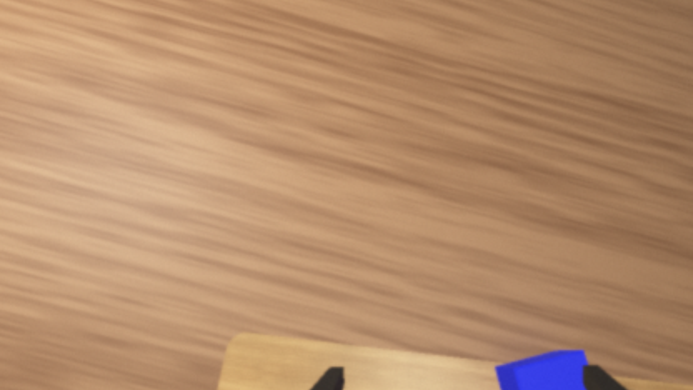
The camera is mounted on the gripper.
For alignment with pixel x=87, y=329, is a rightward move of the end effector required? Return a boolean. false
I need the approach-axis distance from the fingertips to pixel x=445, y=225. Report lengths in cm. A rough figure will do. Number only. 22
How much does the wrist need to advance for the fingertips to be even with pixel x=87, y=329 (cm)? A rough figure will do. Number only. 16
